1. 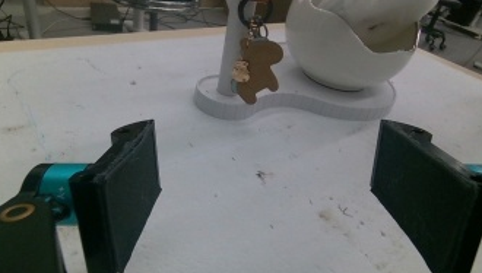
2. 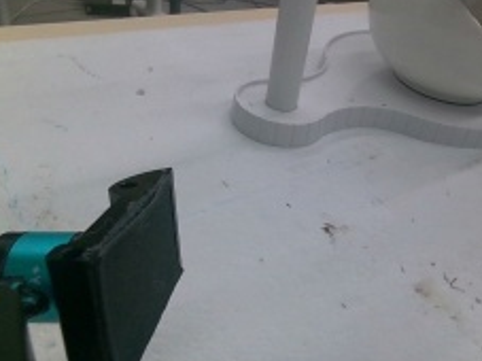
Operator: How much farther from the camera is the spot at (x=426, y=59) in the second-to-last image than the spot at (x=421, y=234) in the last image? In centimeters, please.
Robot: 34.2 centimetres.
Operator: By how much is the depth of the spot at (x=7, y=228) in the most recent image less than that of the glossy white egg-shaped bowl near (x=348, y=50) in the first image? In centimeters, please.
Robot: 8.9 centimetres.
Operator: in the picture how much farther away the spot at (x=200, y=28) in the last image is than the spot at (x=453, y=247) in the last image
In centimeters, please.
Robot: About 19.0 centimetres.
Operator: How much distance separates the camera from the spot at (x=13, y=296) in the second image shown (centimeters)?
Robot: About 7.0 centimetres.
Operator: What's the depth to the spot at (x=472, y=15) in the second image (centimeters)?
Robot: About 25.8 centimetres.
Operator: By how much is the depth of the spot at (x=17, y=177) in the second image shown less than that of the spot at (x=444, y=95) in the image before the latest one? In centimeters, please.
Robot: 20.3 centimetres.
